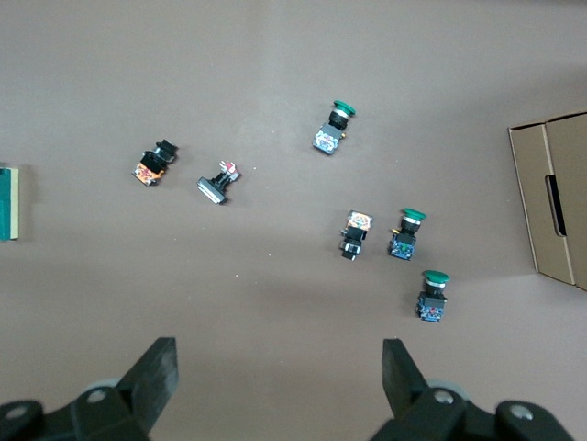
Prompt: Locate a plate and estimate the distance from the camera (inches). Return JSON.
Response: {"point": null, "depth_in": null}

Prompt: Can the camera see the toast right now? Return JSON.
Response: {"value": false}

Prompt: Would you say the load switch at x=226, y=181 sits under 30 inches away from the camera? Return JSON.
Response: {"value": true}

